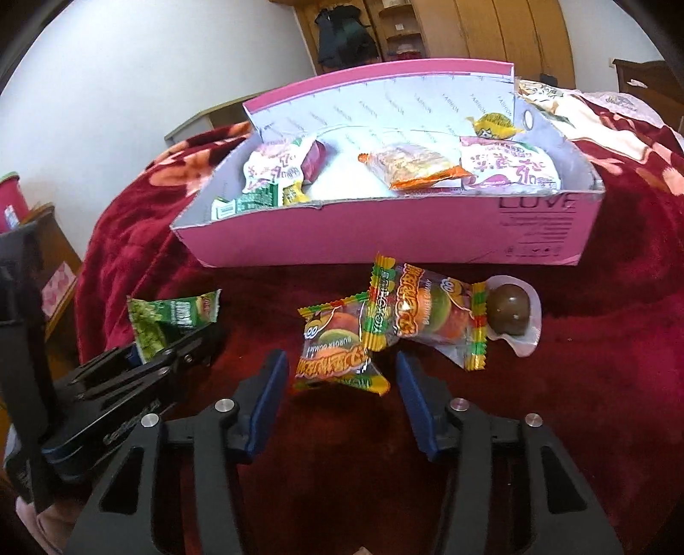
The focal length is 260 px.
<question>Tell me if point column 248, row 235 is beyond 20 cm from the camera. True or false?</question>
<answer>False.</answer>
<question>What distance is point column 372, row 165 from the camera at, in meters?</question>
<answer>Approx. 0.191 m.</answer>
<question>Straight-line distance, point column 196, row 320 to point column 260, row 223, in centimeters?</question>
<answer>Approx. 7.7 cm.</answer>
